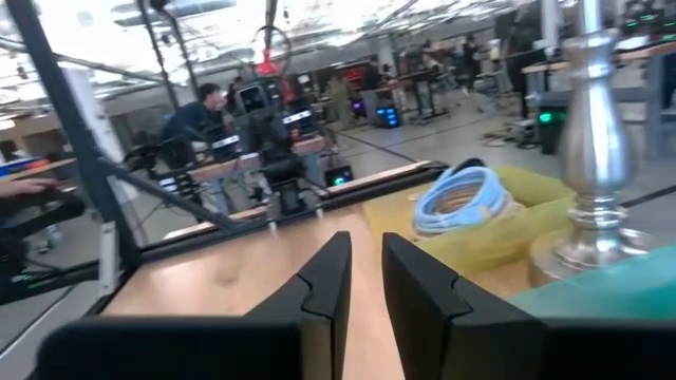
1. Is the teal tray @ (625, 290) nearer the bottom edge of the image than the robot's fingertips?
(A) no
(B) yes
B
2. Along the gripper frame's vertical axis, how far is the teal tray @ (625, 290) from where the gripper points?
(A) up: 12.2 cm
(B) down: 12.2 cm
B
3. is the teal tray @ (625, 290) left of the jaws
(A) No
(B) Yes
A
